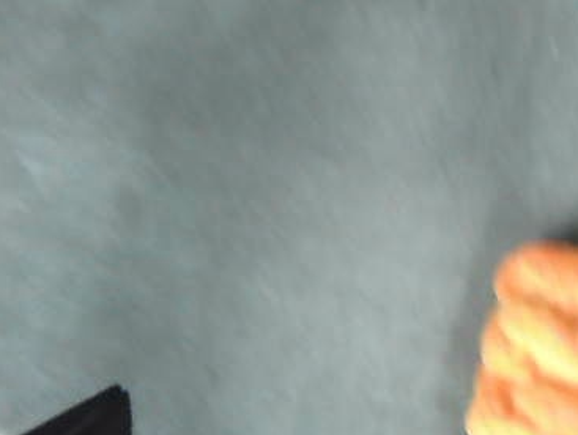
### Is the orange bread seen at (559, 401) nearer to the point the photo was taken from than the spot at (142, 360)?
yep

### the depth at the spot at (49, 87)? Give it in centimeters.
42 cm

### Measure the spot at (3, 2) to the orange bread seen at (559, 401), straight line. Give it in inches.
15 in

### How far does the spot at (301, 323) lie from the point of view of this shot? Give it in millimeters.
319 mm

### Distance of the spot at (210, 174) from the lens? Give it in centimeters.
36 cm

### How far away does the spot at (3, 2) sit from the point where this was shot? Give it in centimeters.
44 cm

